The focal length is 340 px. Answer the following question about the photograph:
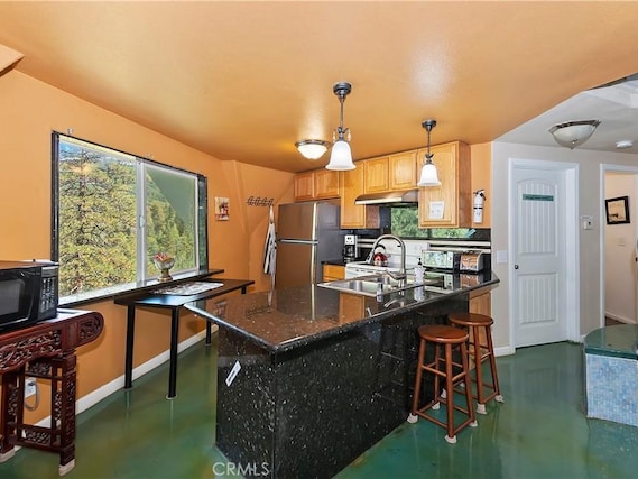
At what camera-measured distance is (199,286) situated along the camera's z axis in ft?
10.9

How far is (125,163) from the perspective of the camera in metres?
3.11

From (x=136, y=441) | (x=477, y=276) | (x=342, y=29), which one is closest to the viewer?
(x=342, y=29)

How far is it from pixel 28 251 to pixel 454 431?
294 centimetres

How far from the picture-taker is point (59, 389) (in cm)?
213

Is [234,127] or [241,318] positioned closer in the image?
[241,318]

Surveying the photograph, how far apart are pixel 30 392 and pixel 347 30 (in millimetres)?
2820

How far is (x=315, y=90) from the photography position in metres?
2.26

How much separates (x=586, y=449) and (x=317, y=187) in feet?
12.9

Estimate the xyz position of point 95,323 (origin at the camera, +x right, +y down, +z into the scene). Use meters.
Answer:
(-1.34, 0.50, 2.08)

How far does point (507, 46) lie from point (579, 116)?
1.56m

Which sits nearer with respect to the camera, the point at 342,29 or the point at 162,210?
the point at 342,29

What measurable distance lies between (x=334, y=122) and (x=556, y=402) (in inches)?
114

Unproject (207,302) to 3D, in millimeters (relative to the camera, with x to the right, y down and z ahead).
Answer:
(-682, 388, 2121)

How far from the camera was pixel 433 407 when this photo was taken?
2.57 metres

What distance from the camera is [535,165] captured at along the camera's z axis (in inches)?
144

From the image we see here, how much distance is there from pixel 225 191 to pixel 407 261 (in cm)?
256

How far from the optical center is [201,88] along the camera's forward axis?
2.27 m

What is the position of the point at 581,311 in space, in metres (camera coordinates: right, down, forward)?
(3.00, 0.82, 3.79)

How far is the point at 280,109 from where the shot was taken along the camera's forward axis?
2631mm

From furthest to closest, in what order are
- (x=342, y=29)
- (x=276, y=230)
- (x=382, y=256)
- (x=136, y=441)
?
(x=276, y=230)
(x=382, y=256)
(x=136, y=441)
(x=342, y=29)

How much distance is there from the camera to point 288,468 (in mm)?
1663
